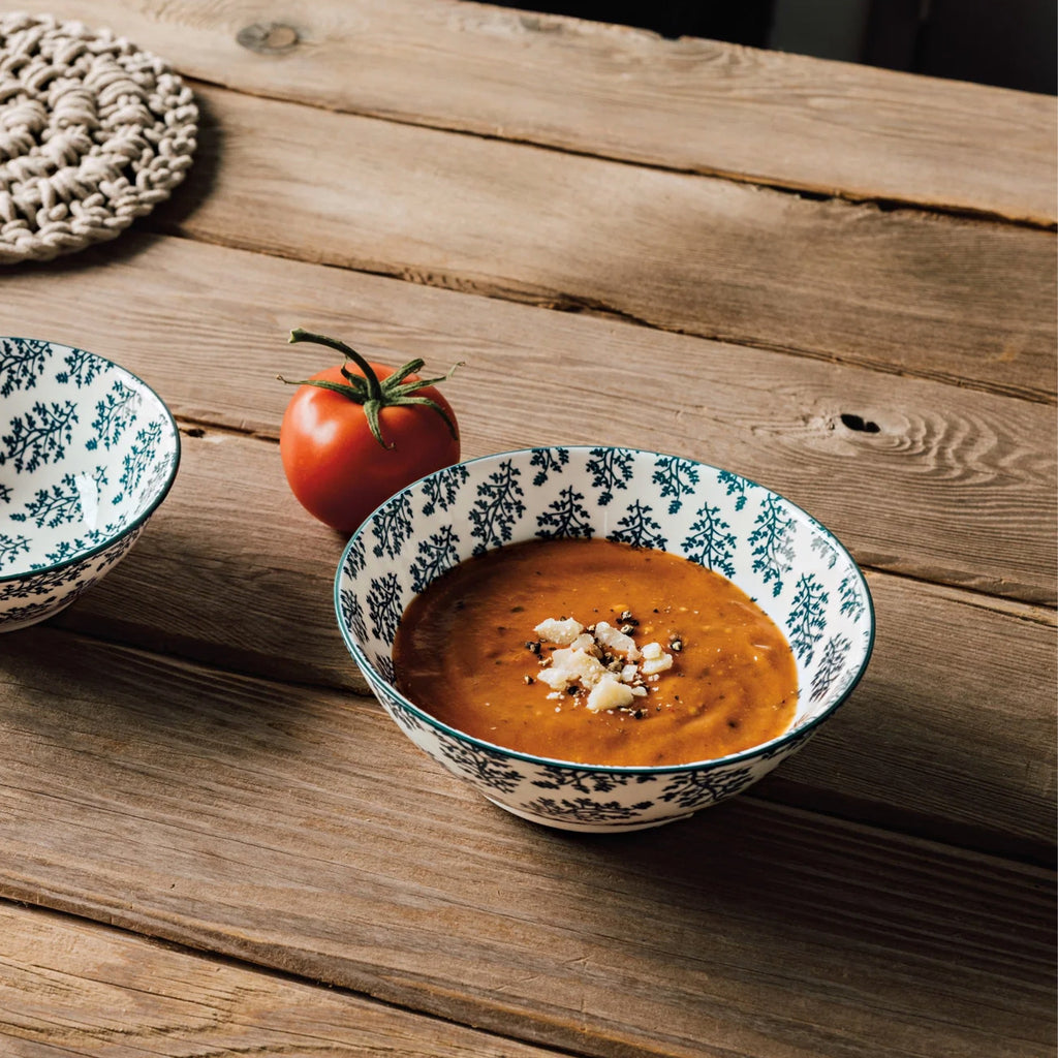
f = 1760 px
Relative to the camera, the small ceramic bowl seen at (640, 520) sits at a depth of six hundred eighty-one millimetres.
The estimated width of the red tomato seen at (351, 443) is seventy-one millimetres.
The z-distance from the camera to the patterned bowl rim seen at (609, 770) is five hundred forty-four millimetres.
